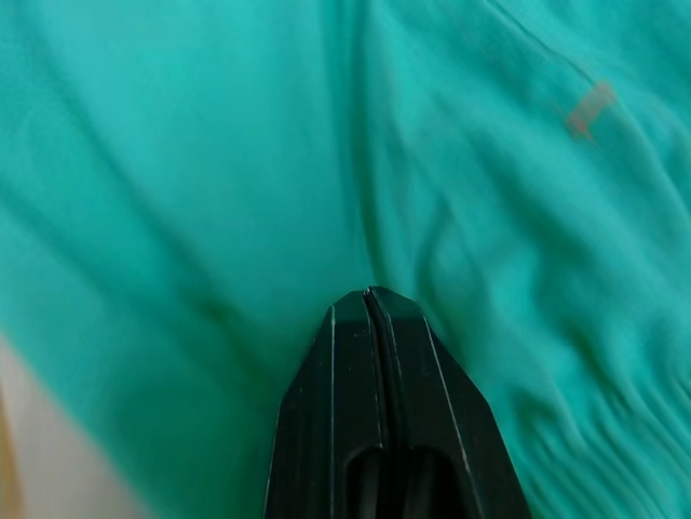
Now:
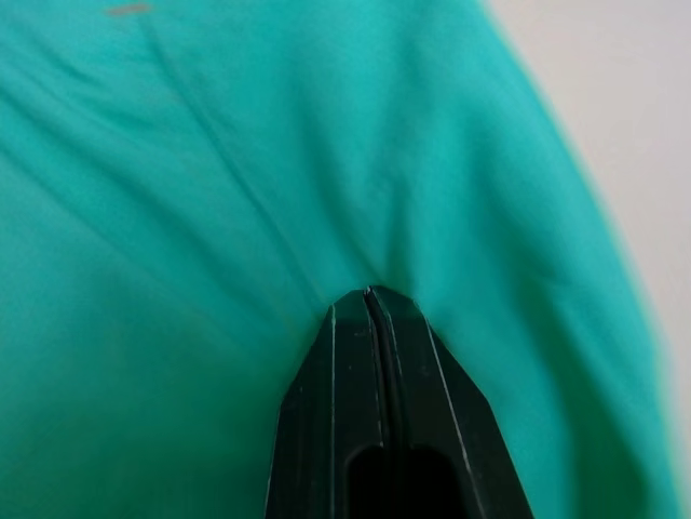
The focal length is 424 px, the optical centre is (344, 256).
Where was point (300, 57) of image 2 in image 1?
out of view
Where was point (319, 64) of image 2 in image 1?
out of view
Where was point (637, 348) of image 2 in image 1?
out of view
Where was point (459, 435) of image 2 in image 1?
on the gripper
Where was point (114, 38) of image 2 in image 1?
out of view
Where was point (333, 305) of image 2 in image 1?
on the gripper
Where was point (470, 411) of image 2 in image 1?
on the gripper
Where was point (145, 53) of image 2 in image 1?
out of view
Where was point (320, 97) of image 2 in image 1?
out of view
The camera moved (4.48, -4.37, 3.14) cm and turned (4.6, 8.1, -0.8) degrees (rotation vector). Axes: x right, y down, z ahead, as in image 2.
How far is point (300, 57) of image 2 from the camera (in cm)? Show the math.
In image 1: out of view, so can't triangulate
Depth by eye ≈ 9.2 cm
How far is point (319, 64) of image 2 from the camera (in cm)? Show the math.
In image 1: out of view, so can't triangulate
Depth by eye ≈ 9.1 cm
